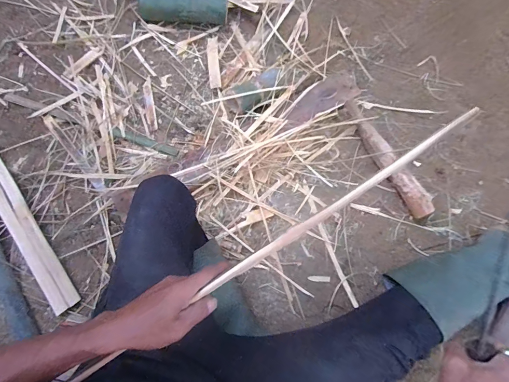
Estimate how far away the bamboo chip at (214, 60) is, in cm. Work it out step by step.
Edge pixels: (211, 37), (215, 88)
True span ≈ 14.9 cm
Apparent span = sqrt((215 - 211)^2 + (88 - 37)^2) = 51 px
Focal length ≈ 310 px
Distance = focal length * true span / apparent span = 310 * 14.9 / 51 = 90.6 cm
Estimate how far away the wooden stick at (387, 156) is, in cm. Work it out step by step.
Edge pixels: (347, 101), (428, 217)
True span ≈ 37.2 cm
Apparent span = sqrt((428 - 347)^2 + (217 - 101)^2) = 141 px
Distance = focal length * true span / apparent span = 310 * 37.2 / 141 = 81.8 cm
